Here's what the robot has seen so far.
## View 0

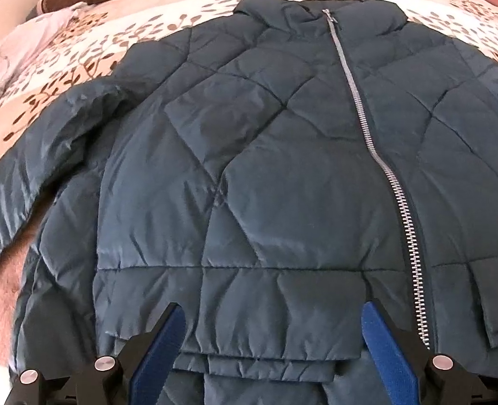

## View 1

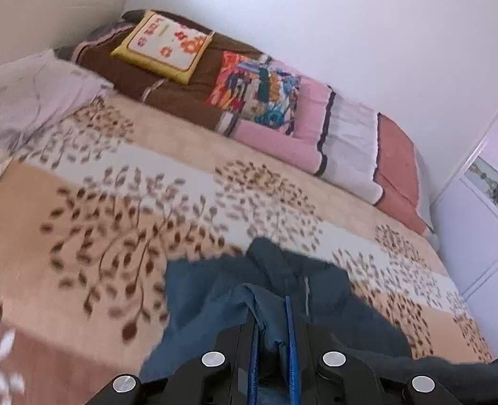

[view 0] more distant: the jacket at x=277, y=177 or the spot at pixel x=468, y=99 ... The spot at pixel x=468, y=99.
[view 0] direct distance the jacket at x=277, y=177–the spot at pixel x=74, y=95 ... 25.2 centimetres.
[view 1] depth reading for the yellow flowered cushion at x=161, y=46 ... 105.3 centimetres.
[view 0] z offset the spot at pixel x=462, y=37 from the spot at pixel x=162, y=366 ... 28.0 centimetres.
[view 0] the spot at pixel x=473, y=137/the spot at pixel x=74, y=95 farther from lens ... The spot at pixel x=74, y=95.
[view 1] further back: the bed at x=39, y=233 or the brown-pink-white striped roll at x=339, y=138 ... The brown-pink-white striped roll.
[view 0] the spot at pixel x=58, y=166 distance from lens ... 21.0 centimetres.
